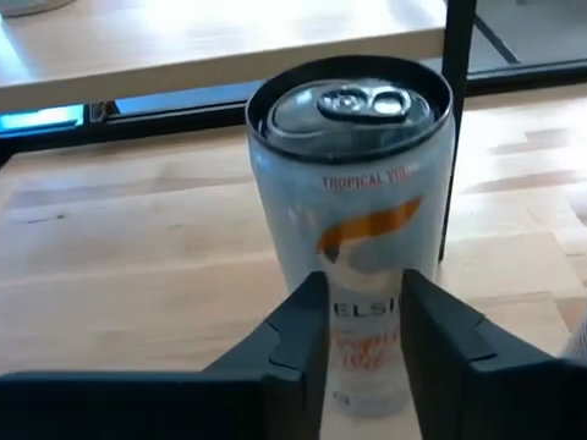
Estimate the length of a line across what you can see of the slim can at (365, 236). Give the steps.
Physical size ≈ 4.9 cm
Edges: (272, 236), (440, 236)
Size in pixels = 440 - 272 = 168 px
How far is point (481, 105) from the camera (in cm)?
38.2
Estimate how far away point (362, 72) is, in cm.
11.4
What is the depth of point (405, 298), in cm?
9.3
